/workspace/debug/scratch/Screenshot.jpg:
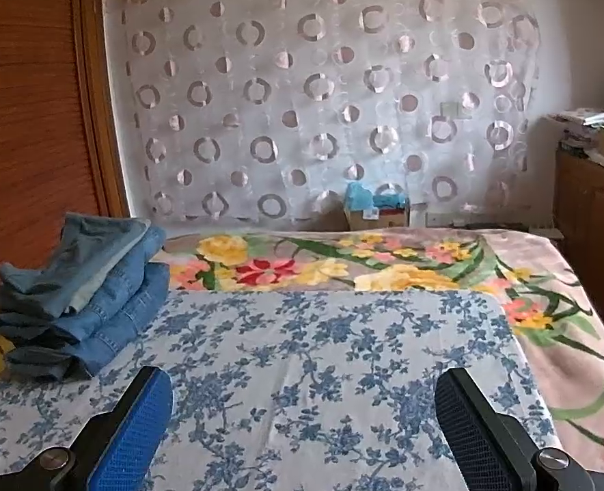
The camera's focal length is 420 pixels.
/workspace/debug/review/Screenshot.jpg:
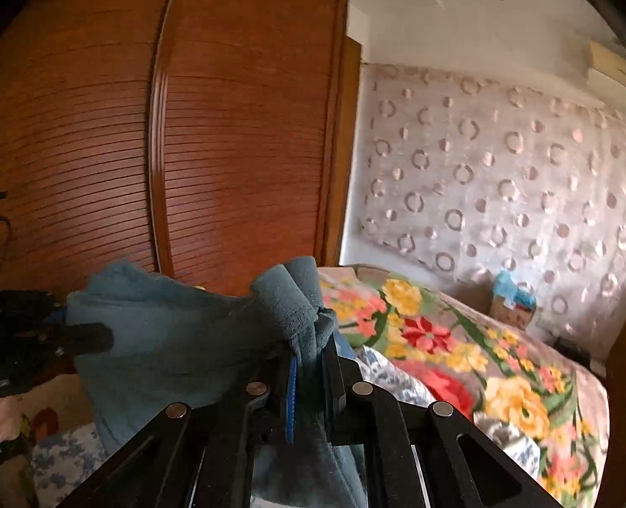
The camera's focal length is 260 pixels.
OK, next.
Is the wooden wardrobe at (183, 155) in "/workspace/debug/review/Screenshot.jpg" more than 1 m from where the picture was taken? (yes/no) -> no
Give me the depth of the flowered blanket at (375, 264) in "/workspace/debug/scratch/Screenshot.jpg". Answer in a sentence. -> It's roughly 1.38 m from the lens.
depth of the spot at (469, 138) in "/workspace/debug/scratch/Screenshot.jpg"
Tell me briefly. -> Around 2.13 m.
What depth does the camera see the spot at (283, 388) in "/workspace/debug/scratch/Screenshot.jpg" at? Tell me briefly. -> 0.46 m, roughly.
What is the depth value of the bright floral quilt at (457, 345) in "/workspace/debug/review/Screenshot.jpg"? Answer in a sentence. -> The depth is 0.80 m.
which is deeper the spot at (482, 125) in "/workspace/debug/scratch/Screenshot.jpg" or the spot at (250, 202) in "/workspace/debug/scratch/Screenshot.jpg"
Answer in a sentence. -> The spot at (250, 202) in "/workspace/debug/scratch/Screenshot.jpg" lies farther out.
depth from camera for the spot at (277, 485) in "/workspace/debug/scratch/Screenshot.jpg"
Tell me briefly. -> Depth: 0.33 m.
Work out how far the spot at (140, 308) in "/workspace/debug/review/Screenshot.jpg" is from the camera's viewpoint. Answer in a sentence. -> That's 0.15 m.
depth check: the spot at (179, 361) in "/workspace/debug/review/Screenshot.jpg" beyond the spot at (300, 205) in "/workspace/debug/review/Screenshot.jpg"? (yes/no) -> no
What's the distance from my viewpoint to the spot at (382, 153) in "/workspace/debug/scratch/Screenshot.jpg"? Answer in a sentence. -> Its depth is about 2.24 m.
